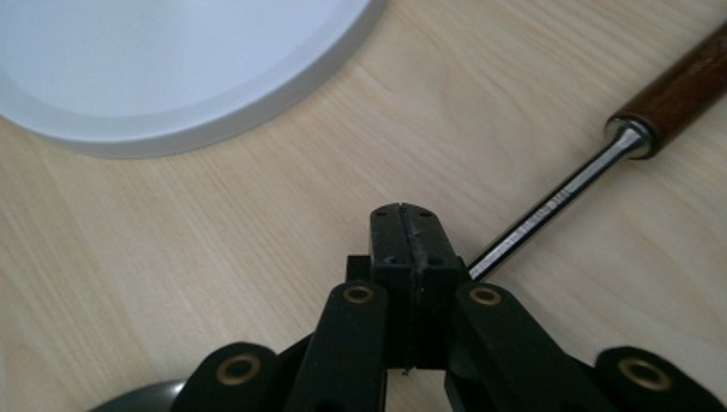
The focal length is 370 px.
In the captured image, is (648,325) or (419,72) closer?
(648,325)

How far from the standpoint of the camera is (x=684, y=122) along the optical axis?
11.6cm

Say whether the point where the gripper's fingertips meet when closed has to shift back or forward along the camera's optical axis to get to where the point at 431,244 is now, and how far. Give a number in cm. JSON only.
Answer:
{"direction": "back", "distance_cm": 3.2}

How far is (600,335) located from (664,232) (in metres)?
0.039

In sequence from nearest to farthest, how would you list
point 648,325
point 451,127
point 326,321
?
point 326,321 < point 648,325 < point 451,127

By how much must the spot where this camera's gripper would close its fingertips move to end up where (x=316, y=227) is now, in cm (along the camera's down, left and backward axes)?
(0.1, 2.5, -1.8)

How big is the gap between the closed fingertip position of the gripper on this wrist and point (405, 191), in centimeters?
2.2

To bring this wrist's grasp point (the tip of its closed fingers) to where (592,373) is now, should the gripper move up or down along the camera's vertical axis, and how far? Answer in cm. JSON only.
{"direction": "down", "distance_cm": 1.8}

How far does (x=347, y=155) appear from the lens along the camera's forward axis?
0.138 m

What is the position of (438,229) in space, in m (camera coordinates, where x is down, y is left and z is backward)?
(0.005, -0.017, -0.087)

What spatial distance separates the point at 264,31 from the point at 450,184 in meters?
0.096

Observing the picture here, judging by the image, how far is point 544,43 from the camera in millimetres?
144

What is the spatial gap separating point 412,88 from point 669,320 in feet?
0.365

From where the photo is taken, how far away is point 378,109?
0.143 m

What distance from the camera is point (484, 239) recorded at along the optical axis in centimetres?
12.1

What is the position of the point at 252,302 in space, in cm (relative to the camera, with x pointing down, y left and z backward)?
(3.2, 3.7, -12.4)

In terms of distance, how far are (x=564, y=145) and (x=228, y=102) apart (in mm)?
122

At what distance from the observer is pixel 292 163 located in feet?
0.460

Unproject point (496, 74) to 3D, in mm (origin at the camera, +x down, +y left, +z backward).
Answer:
(-50, -51, -142)

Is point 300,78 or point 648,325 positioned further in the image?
point 300,78

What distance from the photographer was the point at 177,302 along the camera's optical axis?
0.128 metres

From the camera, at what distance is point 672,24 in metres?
0.140

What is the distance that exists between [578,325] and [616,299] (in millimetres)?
14

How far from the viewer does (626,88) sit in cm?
13.3

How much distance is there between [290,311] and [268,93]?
0.079 m

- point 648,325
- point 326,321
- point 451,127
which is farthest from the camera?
point 451,127

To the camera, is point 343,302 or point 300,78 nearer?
point 343,302
